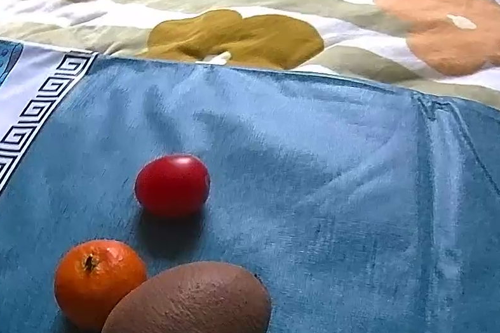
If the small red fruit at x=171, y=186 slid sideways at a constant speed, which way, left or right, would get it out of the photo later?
Right
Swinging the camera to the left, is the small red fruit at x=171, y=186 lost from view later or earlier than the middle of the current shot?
Later
